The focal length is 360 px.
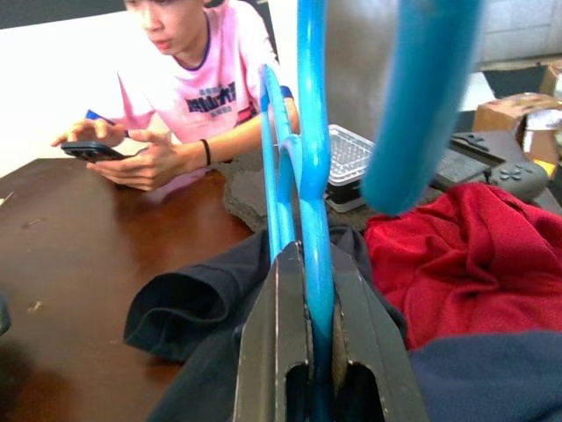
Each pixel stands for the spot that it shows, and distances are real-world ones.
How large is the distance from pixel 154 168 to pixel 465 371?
463 mm

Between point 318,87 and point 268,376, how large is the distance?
65 millimetres

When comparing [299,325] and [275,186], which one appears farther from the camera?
[275,186]

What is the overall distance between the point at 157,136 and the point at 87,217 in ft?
0.55

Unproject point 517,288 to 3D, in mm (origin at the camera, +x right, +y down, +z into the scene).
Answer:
(163, 58, 244)

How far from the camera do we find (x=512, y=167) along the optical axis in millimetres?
341

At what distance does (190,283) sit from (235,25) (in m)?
0.64

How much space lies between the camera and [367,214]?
0.36 meters

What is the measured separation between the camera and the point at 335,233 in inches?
12.90

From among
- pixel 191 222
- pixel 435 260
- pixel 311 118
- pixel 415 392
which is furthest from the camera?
pixel 191 222

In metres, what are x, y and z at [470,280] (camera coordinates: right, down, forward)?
(0.142, 0.057, 0.265)

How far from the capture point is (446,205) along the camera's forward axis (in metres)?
0.30

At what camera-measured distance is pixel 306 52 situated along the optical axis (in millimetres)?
88

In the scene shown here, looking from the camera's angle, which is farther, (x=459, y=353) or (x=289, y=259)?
(x=459, y=353)

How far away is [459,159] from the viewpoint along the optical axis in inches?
15.19

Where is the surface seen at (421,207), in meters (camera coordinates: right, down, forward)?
(0.126, 0.002, 0.318)

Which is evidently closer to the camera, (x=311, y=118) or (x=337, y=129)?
(x=311, y=118)

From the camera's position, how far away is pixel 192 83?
30.16 inches

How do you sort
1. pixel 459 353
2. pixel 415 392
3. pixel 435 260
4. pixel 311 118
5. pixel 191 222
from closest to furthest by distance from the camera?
1. pixel 415 392
2. pixel 311 118
3. pixel 459 353
4. pixel 435 260
5. pixel 191 222

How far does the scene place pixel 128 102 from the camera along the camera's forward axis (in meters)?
0.80

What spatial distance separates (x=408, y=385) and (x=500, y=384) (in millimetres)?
158

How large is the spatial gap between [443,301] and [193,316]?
0.18 m

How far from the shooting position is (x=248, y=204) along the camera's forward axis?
0.43 meters
